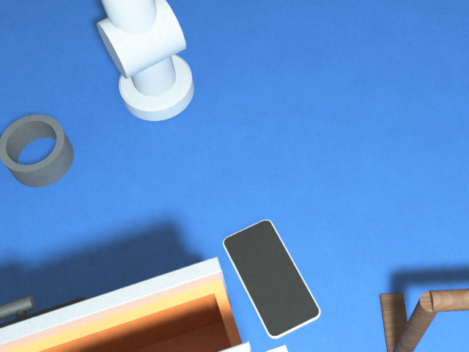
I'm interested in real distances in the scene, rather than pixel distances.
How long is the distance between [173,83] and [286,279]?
1.155ft

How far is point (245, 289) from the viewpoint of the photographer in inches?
34.87

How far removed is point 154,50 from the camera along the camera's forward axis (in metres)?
0.918

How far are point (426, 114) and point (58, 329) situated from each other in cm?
70.3

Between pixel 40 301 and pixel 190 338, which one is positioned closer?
pixel 190 338

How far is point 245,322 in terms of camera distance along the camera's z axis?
872mm

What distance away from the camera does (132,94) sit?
3.350 feet

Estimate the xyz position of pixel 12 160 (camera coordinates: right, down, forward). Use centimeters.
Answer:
(-33.2, -2.4, 99.0)

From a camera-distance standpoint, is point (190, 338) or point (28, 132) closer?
point (190, 338)

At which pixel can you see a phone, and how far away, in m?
(271, 279), 0.888 m

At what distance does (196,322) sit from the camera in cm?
52.7

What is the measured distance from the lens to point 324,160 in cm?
97.8

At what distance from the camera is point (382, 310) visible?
855 millimetres

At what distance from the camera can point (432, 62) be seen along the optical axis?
3.433ft

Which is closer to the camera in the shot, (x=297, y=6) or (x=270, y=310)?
(x=270, y=310)

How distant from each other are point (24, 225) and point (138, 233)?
0.171 metres

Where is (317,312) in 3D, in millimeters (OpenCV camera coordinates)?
(108, 177, 862)

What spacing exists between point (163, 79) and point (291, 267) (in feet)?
1.107
